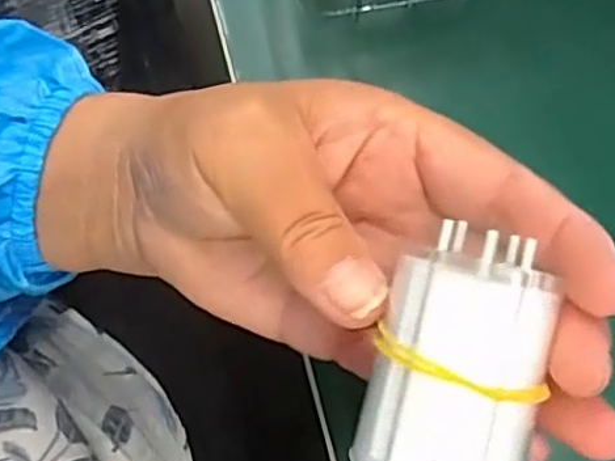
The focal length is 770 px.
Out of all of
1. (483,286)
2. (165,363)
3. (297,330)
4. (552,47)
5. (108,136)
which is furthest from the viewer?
(165,363)

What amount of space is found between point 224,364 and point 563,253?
323mm

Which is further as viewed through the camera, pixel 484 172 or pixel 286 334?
pixel 286 334

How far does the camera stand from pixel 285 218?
193 millimetres

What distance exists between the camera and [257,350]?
0.47m

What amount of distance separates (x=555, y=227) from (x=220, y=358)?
32.0 centimetres

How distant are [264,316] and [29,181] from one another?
0.10 metres

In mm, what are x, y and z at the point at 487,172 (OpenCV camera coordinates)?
(45, -15, 195)

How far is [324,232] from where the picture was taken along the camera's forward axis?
193 millimetres

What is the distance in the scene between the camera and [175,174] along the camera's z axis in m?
0.21

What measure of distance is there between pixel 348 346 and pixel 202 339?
0.26 m

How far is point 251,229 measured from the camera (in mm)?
196

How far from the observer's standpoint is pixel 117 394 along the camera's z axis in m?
0.40

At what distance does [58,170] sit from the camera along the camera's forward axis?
10.23 inches

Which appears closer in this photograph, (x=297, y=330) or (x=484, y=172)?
(x=484, y=172)

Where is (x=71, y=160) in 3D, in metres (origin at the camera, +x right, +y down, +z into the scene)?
(-0.080, -0.024, 0.258)

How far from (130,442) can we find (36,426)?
0.253 feet

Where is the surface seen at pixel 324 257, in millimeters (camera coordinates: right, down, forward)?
(4, 6, 192)

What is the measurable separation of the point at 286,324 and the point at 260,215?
0.05 m

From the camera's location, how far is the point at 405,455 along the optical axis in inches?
6.72

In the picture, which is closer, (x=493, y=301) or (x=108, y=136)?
(x=493, y=301)

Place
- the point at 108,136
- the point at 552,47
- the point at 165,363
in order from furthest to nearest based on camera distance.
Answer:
the point at 165,363 > the point at 552,47 > the point at 108,136

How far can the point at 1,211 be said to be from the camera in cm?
26.8
